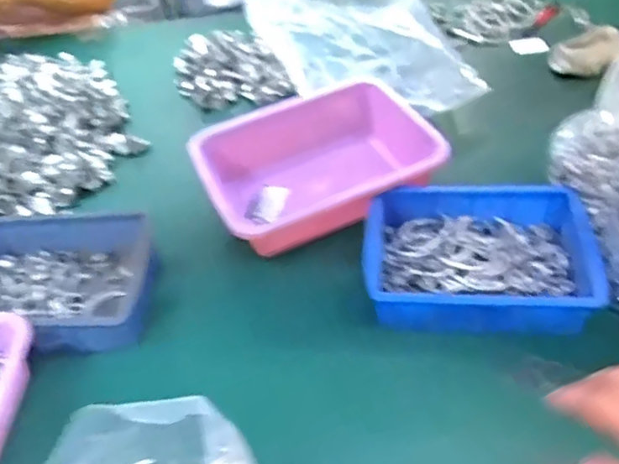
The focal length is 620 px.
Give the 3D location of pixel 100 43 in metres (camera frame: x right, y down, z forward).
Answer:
(-0.416, -0.376, 1.220)

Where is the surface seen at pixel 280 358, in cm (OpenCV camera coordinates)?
(-3.9, 16.9, 83.1)

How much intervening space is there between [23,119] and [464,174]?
0.672 meters

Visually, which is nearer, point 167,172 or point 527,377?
point 527,377

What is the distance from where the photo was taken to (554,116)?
3.024ft

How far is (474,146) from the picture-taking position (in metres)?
0.986

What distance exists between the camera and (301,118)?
0.837m

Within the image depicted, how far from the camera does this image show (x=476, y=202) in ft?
2.440

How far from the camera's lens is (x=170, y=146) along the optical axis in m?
0.981

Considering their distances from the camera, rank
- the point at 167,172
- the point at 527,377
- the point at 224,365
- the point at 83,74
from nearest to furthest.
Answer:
the point at 527,377 → the point at 224,365 → the point at 167,172 → the point at 83,74

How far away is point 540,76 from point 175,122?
594 millimetres

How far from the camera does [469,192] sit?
0.740 m

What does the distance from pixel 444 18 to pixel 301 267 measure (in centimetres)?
57.0

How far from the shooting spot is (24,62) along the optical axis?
3.678 ft

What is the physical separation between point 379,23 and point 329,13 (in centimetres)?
8.5

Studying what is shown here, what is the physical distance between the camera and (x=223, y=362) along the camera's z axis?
2.749ft

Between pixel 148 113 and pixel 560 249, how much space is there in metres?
0.668

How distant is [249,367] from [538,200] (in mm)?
427

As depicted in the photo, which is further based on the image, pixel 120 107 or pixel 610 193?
pixel 120 107

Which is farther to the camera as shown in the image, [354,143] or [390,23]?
[390,23]

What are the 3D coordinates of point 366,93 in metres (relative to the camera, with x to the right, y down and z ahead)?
(0.081, -0.197, 0.881)

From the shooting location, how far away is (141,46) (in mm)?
1202

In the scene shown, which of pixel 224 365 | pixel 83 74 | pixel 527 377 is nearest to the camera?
pixel 527 377
